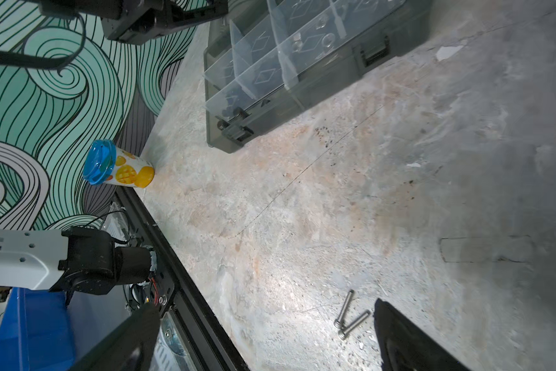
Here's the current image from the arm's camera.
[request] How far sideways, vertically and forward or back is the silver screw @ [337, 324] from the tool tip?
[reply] 3.0 inches to the right; 4.7 inches down; 3.0 inches forward
